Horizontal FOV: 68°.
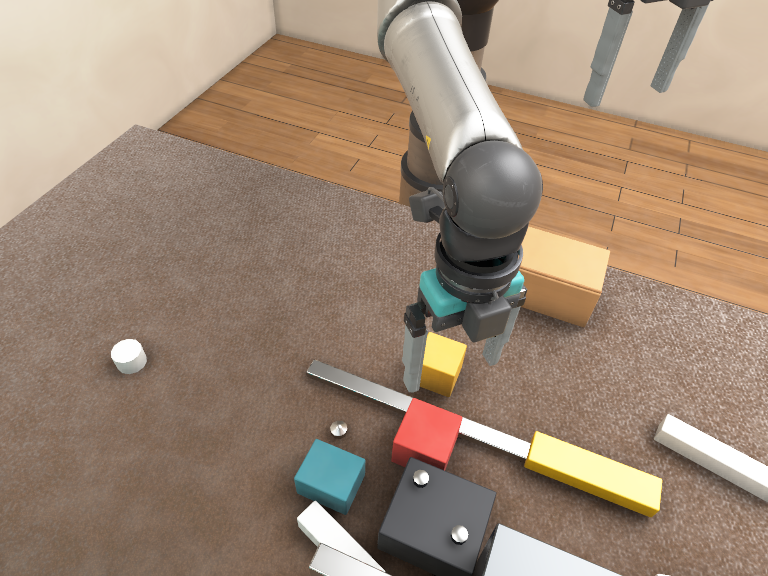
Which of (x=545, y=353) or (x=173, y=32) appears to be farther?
(x=173, y=32)

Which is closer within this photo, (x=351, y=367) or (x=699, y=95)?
(x=351, y=367)

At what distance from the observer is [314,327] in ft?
2.52

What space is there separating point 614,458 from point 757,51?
7.096 ft

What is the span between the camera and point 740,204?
7.035 feet

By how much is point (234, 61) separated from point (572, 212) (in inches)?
66.63

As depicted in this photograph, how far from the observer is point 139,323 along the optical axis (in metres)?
0.76

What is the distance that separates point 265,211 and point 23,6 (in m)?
1.31

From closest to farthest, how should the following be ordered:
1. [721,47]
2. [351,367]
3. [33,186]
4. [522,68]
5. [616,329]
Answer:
[351,367], [616,329], [33,186], [721,47], [522,68]

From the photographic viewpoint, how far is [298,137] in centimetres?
232.6

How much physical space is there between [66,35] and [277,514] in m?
1.82

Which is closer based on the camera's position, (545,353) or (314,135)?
(545,353)

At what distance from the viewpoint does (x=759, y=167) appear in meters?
2.30

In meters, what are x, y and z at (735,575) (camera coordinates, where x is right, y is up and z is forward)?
(0.357, -0.292, 0.581)

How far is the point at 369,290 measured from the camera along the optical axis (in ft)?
2.68

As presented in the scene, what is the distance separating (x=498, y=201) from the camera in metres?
0.38

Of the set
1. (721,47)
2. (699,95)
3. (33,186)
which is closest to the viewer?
(33,186)

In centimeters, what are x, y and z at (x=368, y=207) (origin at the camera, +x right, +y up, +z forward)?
(-2.5, 13.2, 93.4)

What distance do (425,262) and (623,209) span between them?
4.953 ft

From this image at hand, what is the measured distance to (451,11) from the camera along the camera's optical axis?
1.580 ft

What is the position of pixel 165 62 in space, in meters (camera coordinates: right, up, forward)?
(-0.859, 0.887, 2.249)

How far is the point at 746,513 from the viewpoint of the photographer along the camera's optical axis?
24.54 inches

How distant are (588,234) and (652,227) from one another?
24.6cm
